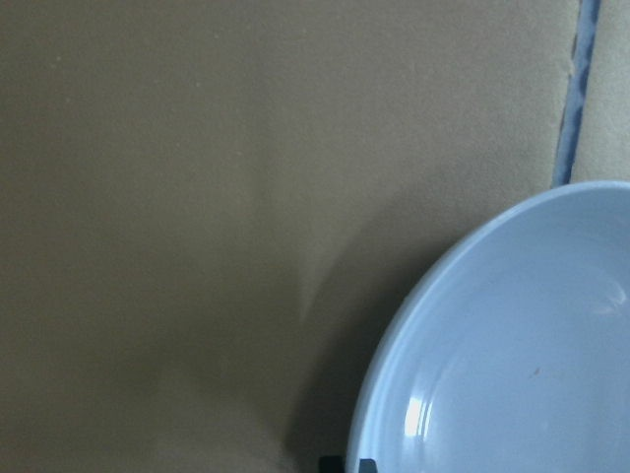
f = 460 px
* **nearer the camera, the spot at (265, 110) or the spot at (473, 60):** the spot at (265, 110)
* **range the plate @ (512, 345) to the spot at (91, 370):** 15.1 cm
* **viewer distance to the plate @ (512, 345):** 18.1 cm
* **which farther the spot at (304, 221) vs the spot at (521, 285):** the spot at (521, 285)
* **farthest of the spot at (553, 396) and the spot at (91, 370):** the spot at (553, 396)
